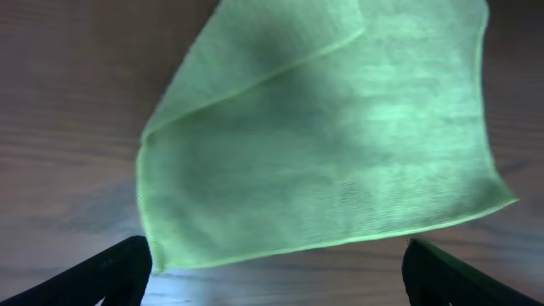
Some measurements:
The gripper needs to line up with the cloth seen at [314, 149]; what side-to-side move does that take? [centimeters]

3.4 centimeters to the right

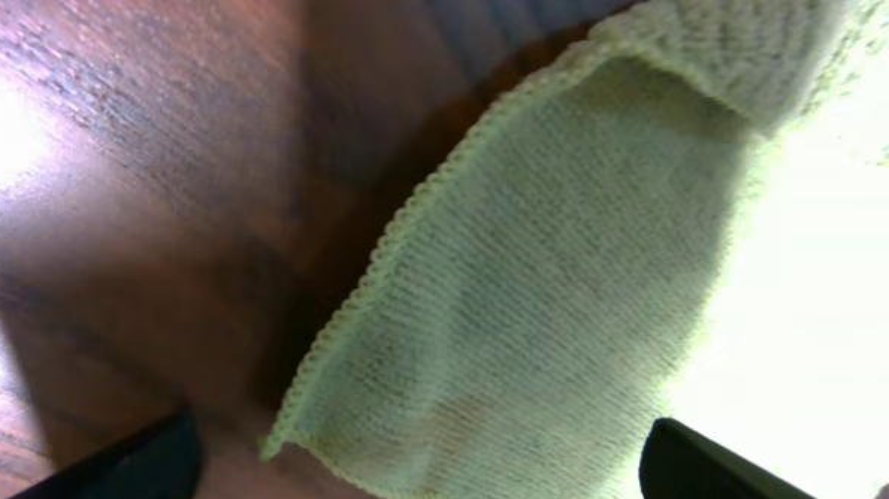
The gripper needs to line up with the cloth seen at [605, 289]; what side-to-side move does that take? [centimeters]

4.8 centimeters to the right

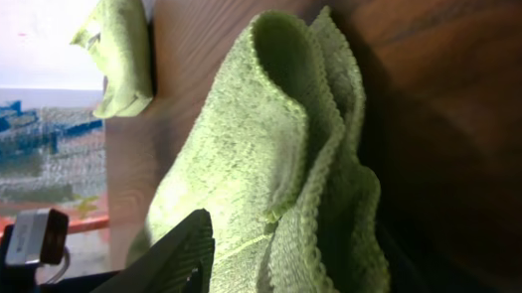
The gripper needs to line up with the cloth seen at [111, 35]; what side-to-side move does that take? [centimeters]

18.7 centimeters to the left

